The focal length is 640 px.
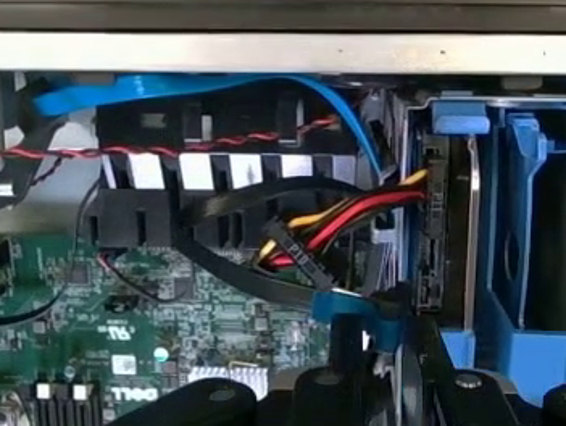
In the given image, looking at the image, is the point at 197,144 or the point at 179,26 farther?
the point at 197,144

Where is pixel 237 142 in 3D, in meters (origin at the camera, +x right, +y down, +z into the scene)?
(-0.017, -0.026, 0.238)

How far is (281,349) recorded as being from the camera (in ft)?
1.207

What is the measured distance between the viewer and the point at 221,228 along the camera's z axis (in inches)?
10.78

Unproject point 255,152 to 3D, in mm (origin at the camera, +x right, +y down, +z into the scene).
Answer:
(-11, -24, 252)

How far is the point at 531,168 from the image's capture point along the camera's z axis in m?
0.207

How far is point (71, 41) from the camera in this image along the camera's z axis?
18.1 cm

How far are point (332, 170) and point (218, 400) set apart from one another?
16.1 cm

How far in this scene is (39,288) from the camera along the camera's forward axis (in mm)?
373

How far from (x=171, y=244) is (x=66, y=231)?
121mm

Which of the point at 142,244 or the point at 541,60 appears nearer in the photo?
the point at 541,60

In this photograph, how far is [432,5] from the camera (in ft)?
0.548

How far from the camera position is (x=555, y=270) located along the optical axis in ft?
0.832

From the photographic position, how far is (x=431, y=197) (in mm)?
191

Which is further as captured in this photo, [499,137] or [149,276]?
[149,276]

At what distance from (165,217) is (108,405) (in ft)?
0.547

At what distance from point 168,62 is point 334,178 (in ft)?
0.312

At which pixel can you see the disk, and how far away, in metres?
(455, 247), 0.203 metres
